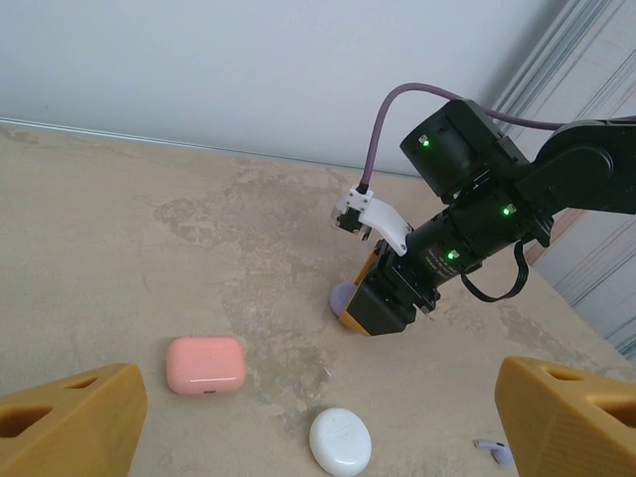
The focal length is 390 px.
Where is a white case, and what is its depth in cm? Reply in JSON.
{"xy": [340, 441], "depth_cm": 28.8}
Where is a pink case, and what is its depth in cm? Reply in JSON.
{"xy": [206, 365], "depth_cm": 29.1}
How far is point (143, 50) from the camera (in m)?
0.53
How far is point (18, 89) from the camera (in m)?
0.50
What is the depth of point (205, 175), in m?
0.52
